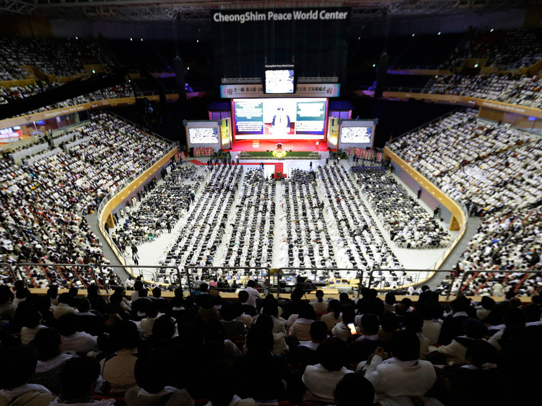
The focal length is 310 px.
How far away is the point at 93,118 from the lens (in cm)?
3050

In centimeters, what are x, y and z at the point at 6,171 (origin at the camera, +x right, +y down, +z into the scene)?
(-1492, -177, 1788)

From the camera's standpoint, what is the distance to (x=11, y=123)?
21.1m

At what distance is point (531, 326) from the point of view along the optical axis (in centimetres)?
438

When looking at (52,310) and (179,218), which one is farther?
(179,218)

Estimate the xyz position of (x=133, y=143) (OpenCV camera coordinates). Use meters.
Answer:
(-13.25, -5.76, 30.24)

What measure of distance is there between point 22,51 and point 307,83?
88.8 feet

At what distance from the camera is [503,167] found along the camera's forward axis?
18953 millimetres

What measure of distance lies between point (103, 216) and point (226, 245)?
783cm

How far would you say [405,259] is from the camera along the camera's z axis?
16.7 meters

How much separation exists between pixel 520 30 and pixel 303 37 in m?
21.2

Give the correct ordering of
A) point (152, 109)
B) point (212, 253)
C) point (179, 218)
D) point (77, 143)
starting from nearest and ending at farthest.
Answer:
point (152, 109)
point (212, 253)
point (179, 218)
point (77, 143)

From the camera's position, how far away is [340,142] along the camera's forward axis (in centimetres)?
3487

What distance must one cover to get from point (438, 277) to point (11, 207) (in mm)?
19772

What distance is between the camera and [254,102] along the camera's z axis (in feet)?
119

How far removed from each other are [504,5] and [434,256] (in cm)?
2815

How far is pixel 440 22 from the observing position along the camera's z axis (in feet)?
124

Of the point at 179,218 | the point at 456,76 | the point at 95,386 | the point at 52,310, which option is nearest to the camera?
the point at 95,386

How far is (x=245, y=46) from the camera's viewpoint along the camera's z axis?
33758mm

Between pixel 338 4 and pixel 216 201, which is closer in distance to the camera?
pixel 216 201

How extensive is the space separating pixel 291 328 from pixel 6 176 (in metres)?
19.5

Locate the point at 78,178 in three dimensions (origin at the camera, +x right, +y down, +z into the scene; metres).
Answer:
(-13.06, -1.65, 21.45)

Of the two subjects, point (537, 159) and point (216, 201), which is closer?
point (537, 159)
